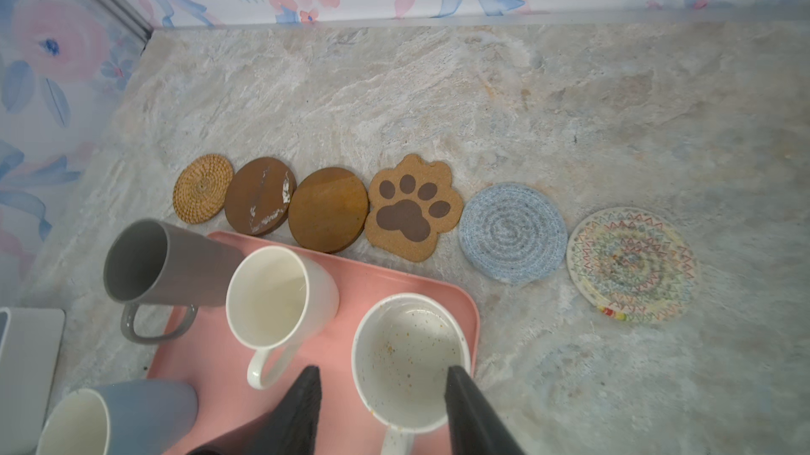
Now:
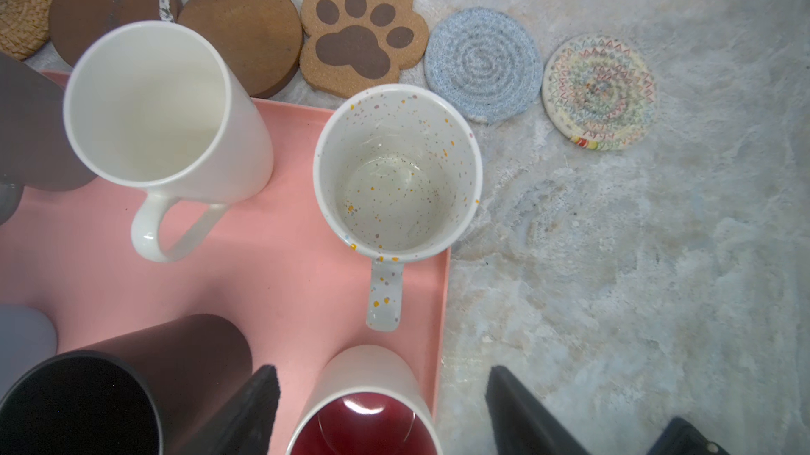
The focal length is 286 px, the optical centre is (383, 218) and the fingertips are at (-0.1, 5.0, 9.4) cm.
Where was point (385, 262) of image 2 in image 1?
[394, 428]
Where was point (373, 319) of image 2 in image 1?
out of view
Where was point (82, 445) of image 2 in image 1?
out of view
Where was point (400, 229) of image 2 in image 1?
[427, 373]
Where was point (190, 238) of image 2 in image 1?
[279, 366]
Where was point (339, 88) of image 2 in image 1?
[390, 247]
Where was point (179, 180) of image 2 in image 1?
[274, 348]
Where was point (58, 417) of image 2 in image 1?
out of view
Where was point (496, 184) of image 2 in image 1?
[519, 341]
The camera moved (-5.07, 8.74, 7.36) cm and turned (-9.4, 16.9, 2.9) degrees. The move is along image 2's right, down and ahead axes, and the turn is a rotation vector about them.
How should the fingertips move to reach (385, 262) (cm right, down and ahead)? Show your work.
Match in image 1: (394, 428)
Lens distortion: small, but non-square pixels can throw off triangulation
Depth ≈ 14.6 cm
Right of the camera = (x - centre x) × depth / focal length = (385 - 383) × 14.6 / 286 = 0.1 cm
Down from the camera = (y - centre y) × depth / focal length = (262 - 218) × 14.6 / 286 = 2.2 cm
Offset = (right, down, depth) - fingertips = (0.1, 2.2, 14.6) - (-0.1, 5.0, 9.4) = (0.2, -2.8, 5.2) cm
Between the fingers? no
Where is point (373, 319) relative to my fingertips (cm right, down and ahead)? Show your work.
Match in image 1: out of view, so can't triangulate
Depth ≈ 15.1 cm
Right of the camera ≈ -0.5 cm
Down from the camera ≈ 5.0 cm
Offset = (right, down, depth) - fingertips = (-0.5, 5.0, 15.1) - (-0.1, 5.0, 9.4) = (-0.4, 0.0, 5.7) cm
Between the fingers? no
